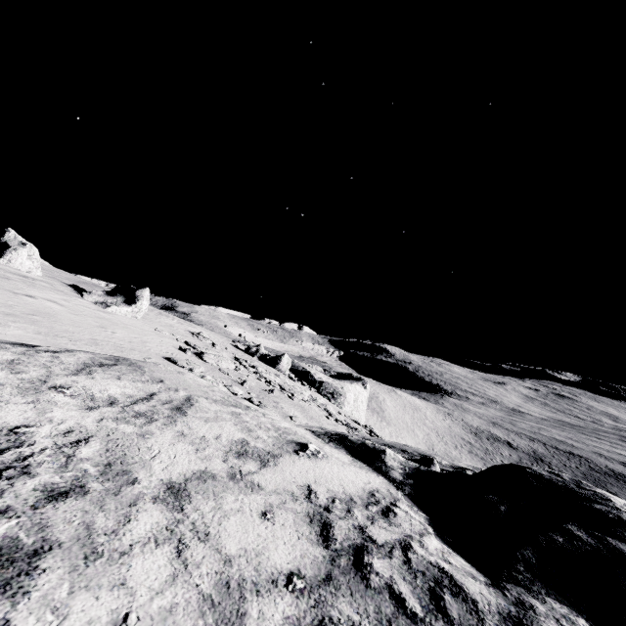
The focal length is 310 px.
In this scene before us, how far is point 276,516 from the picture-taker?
5.00 meters

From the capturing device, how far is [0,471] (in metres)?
4.02

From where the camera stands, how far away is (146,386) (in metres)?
8.16

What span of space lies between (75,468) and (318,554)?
3.74 meters

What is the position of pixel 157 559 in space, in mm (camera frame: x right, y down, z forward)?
(-1807, 2879, 3648)

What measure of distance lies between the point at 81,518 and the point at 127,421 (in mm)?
2653

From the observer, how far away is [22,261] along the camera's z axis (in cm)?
1925

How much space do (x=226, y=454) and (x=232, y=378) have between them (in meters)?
14.0

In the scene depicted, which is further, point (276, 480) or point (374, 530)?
point (276, 480)

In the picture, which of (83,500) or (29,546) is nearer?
(29,546)

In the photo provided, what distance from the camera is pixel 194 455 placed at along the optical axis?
5891 millimetres

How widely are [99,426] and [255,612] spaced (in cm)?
412

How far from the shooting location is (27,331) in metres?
10.6

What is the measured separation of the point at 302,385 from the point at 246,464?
35556mm

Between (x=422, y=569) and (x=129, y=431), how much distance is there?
548 centimetres

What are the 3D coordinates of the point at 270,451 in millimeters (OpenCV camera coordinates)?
(-960, 3121, 7059)

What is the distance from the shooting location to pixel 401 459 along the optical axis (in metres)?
9.45

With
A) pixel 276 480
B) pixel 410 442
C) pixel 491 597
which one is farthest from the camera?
pixel 410 442

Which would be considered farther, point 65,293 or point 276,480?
point 65,293

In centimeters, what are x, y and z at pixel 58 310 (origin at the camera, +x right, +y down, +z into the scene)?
(-1191, -11, 1463)

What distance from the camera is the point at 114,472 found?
186 inches

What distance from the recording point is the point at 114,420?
612 centimetres

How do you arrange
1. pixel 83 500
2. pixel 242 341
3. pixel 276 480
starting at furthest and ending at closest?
pixel 242 341
pixel 276 480
pixel 83 500
